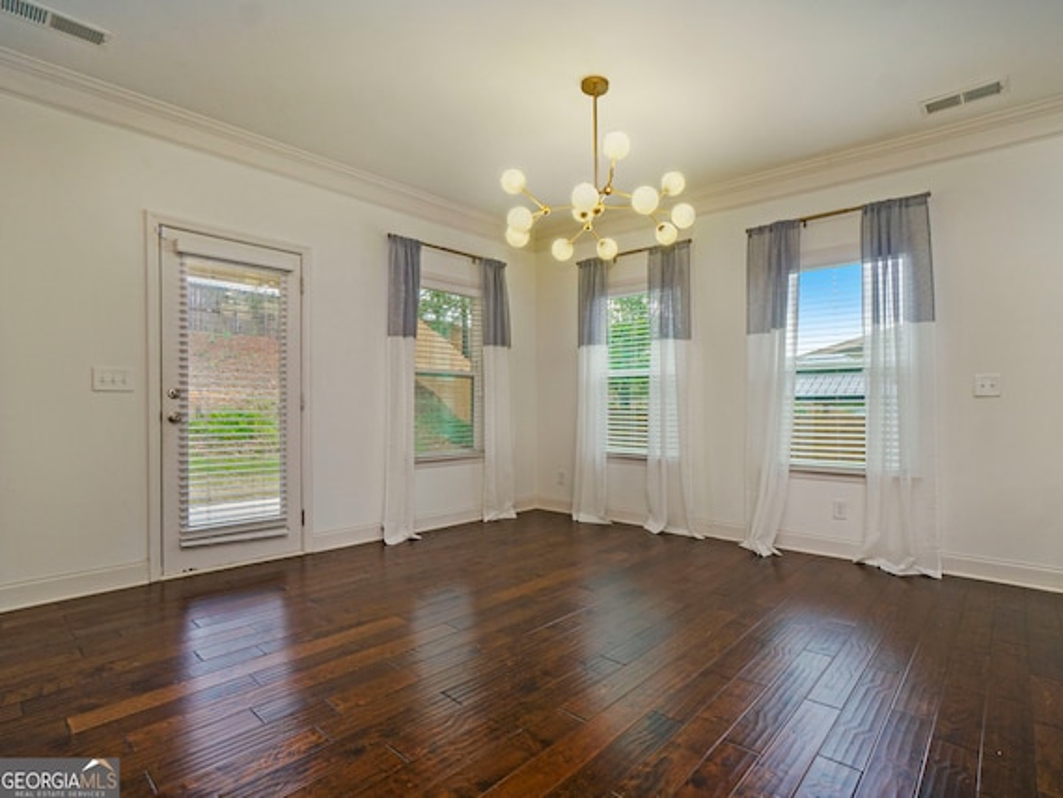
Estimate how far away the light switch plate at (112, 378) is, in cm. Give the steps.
Endpoints: (91, 379), (134, 380)
Physical size ≈ 25.0 cm
Size in pixels = sqrt((134 - 91)^2 + (380 - 379)^2) = 43 px
Focal length ≈ 560 px
Depth = focal length * physical size / size in pixels = 560 * 25.0 / 43 = 325.6 cm
